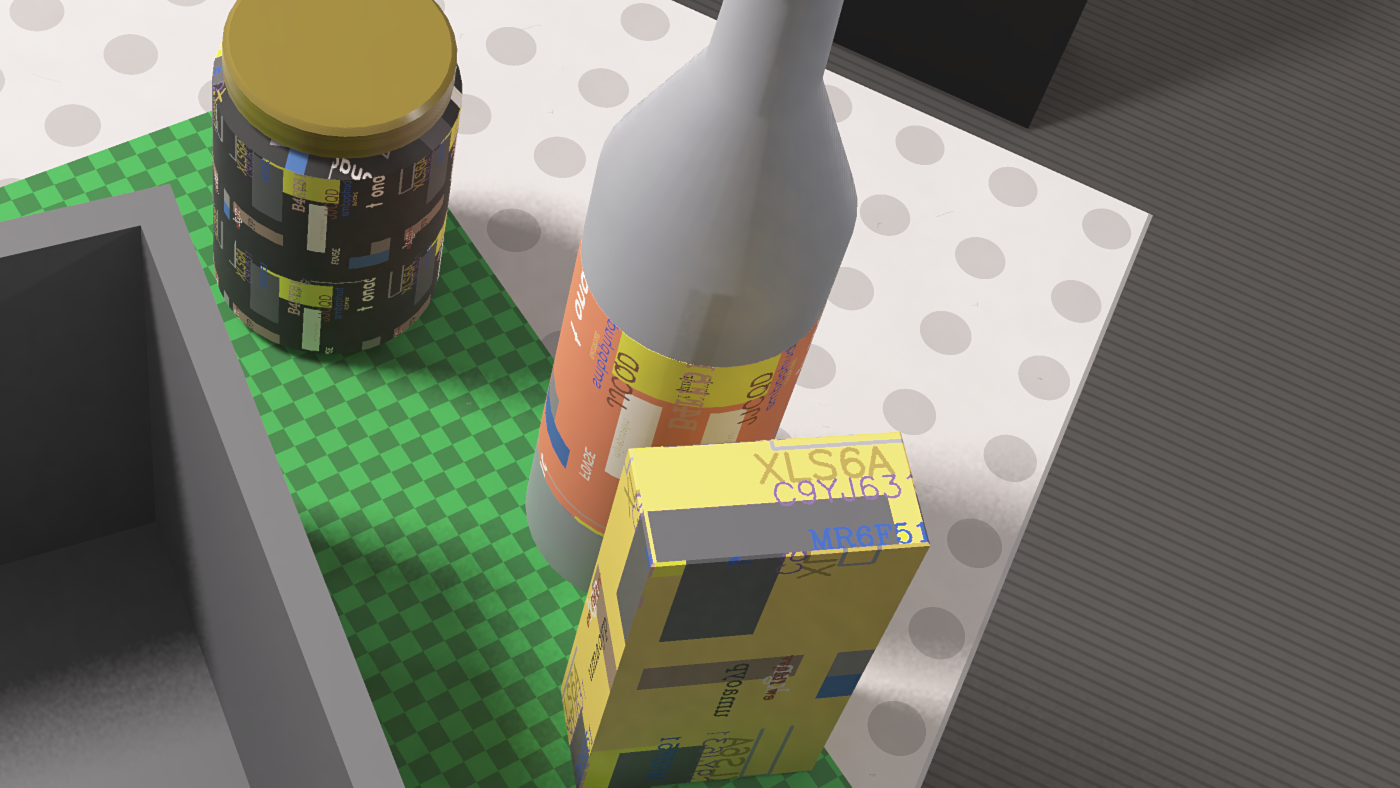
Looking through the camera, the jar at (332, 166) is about 73 cm away.
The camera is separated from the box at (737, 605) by 65 cm.
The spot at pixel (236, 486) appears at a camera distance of 60 cm.
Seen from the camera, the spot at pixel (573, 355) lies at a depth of 70 cm.
